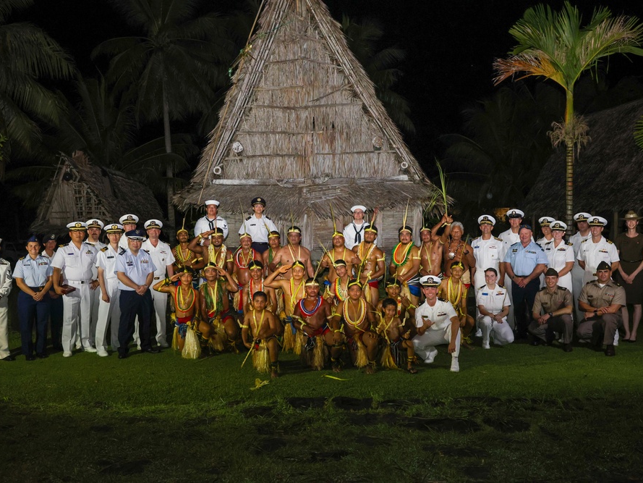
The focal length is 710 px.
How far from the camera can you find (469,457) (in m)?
5.83

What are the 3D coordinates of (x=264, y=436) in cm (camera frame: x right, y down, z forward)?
(-52, 175, 638)

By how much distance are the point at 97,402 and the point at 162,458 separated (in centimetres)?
202

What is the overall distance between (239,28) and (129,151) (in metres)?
6.84

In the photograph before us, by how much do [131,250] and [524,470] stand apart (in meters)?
6.21

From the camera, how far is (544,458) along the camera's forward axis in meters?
5.79

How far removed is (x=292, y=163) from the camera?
1647cm

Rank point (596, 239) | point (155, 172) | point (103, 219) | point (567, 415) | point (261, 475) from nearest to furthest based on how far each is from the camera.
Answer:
point (261, 475), point (567, 415), point (596, 239), point (103, 219), point (155, 172)

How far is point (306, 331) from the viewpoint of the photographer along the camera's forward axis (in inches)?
349

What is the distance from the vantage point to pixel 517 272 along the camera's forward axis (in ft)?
34.5

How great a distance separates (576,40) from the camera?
13.6 meters

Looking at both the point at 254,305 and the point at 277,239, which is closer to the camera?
the point at 254,305

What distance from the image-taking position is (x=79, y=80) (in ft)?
86.9

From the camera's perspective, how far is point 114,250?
9.92 m

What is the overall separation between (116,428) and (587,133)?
19375 mm

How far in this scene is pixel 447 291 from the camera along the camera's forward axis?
32.7 ft

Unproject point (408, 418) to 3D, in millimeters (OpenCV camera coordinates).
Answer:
(834, 1696, 6816)

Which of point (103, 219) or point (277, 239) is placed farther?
point (103, 219)

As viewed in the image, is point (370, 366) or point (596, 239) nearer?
point (370, 366)

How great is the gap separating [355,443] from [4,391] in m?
4.36

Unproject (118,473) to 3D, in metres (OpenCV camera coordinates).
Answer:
(-1.59, 1.82, 5.56)

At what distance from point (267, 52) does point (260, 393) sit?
10.3 metres

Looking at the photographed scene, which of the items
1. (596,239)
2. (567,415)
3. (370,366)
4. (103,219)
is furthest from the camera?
(103,219)
